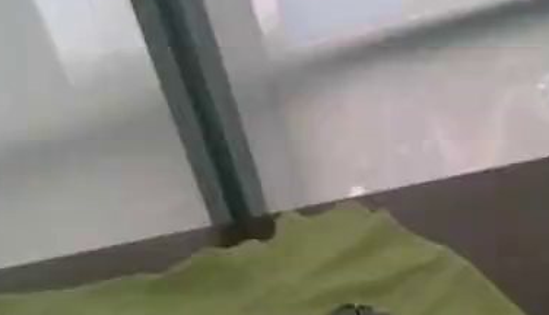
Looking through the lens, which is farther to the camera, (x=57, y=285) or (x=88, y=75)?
(x=88, y=75)

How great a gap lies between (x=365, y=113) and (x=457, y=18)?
17.8 cm

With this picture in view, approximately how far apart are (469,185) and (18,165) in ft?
2.263

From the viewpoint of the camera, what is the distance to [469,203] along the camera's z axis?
44.6 cm

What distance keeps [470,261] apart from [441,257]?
0.076ft

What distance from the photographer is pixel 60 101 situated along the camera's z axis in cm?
76.9

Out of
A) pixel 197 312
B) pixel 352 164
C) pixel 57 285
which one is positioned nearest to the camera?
pixel 197 312

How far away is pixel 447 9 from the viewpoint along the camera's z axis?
2.079ft

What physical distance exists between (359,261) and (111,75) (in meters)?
0.511

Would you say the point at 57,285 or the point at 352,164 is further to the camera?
the point at 352,164

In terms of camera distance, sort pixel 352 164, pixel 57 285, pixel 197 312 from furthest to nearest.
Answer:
pixel 352 164 > pixel 57 285 > pixel 197 312

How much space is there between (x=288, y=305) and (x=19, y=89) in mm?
604

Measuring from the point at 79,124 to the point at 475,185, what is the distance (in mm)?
589

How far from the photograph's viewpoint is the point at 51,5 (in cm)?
73.2

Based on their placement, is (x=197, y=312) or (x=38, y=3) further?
(x=38, y=3)

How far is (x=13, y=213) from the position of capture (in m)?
0.833

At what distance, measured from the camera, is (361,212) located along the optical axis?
0.467 meters

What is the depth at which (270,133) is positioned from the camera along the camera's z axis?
0.736 m

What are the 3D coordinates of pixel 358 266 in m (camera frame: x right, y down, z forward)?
(0.071, 0.091, 0.388)

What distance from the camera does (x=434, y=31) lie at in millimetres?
645

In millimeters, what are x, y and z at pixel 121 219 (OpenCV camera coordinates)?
(-245, 103, 804)

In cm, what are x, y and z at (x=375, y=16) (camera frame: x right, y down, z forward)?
(14.0, -19.0, 65.6)

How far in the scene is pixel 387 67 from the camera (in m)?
0.671
